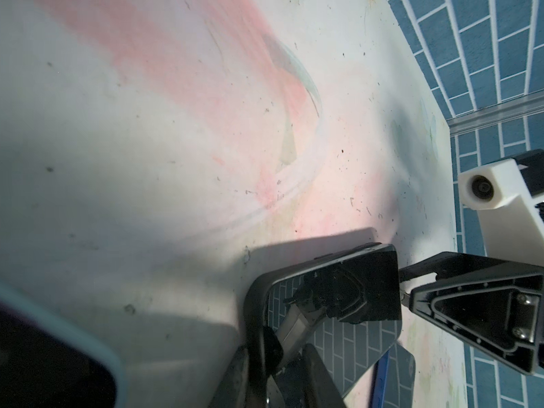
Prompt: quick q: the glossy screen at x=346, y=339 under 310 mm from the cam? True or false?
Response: true

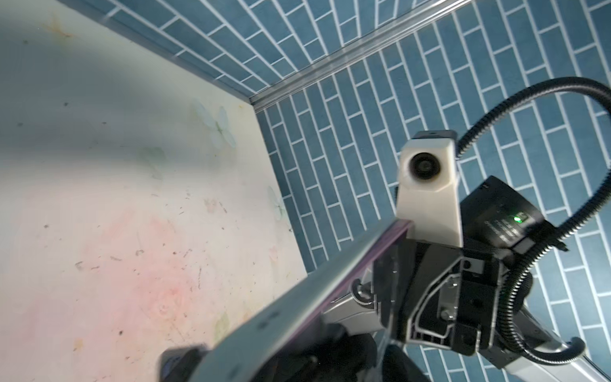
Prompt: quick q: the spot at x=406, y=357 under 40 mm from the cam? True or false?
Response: false

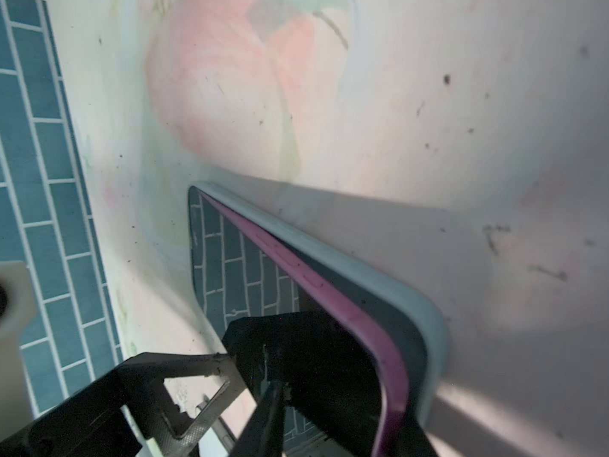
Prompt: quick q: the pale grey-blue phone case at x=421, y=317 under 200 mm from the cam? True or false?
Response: true

